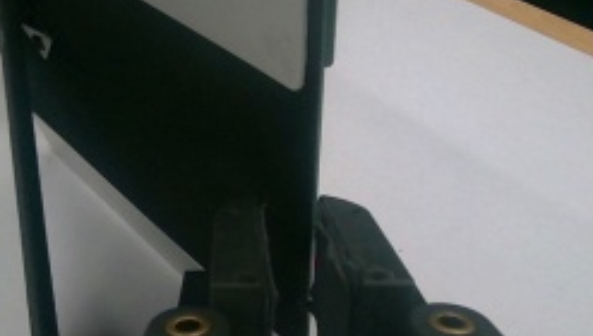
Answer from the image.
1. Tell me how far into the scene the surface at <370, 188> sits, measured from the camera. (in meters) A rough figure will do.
0.25 m
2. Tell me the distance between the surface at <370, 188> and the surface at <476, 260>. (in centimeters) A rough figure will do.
6 cm
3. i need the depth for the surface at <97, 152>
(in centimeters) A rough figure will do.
18 cm
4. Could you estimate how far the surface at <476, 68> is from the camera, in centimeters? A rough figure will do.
35 cm
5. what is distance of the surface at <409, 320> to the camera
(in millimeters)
71 mm
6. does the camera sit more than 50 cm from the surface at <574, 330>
no
